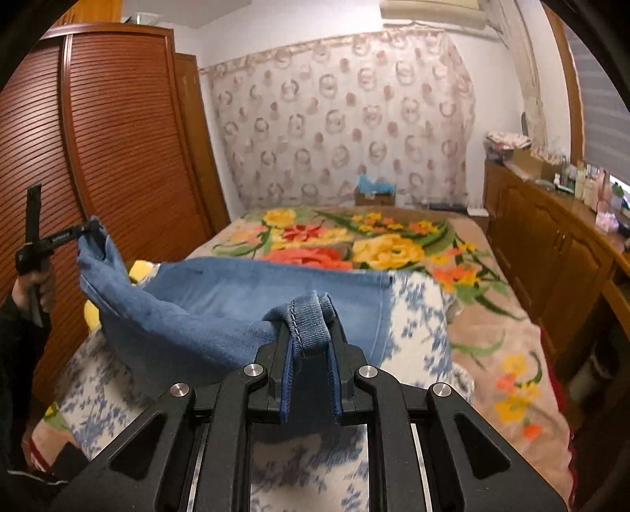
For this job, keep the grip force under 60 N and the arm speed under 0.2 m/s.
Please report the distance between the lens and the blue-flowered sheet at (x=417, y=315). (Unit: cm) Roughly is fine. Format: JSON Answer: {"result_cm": 32}
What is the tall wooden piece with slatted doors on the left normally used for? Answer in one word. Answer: Storage
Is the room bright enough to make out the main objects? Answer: Yes, it's lit well enough
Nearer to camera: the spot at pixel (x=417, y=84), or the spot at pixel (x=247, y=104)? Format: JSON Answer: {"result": "spot at pixel (x=417, y=84)"}
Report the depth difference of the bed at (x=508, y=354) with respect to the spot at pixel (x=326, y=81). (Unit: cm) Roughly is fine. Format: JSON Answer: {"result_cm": -111}
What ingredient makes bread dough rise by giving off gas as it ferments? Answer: Yeast
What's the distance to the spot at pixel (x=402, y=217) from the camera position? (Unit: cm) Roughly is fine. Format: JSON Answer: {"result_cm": 124}
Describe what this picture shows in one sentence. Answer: Two black grippers, one in front and one on the left, hold a piece of blue denim over a bed with flowered covers in a bedroom.
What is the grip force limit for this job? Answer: 60 N
